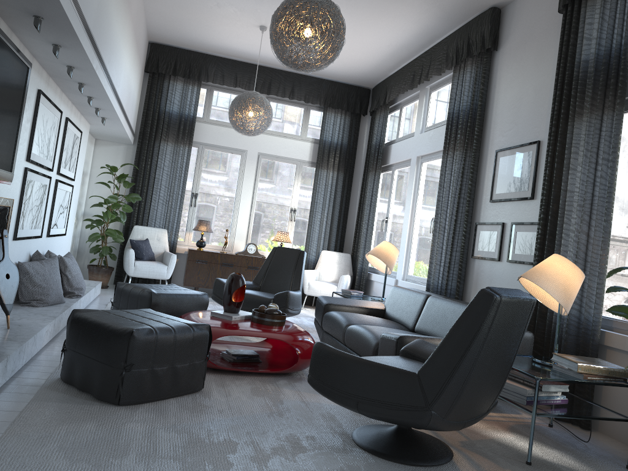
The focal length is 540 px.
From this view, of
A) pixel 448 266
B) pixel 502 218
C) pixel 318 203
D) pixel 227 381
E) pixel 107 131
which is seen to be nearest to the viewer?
pixel 227 381

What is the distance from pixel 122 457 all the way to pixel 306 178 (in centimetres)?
614

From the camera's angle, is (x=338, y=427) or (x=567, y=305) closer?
(x=338, y=427)

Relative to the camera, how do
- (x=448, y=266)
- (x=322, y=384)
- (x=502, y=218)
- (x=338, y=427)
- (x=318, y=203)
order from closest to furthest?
(x=322, y=384) < (x=338, y=427) < (x=502, y=218) < (x=448, y=266) < (x=318, y=203)

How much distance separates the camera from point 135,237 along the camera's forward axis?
7044mm

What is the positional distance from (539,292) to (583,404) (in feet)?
2.11

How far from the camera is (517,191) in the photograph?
4411 mm

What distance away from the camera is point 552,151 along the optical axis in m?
3.90

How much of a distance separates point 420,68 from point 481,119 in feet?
5.18

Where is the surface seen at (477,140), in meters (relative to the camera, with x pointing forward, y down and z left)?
(5.04, -0.68, -1.52)

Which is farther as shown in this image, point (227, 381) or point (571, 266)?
point (227, 381)

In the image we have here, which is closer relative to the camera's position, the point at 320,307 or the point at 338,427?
the point at 338,427

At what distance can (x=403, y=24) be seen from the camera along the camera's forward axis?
5.73 meters

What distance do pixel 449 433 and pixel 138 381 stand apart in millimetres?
1619

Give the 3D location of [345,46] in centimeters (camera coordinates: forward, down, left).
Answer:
(656, -202, -38)

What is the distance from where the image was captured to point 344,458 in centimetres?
231

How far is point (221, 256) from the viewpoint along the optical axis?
7147 mm

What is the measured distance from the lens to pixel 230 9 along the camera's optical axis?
5940 mm

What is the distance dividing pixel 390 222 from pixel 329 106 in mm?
2024

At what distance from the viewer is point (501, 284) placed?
4.46 m

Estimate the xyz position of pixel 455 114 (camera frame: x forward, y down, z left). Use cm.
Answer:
(542, -98, -142)

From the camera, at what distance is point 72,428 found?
2.25 m

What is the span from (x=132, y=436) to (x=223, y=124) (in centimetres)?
586
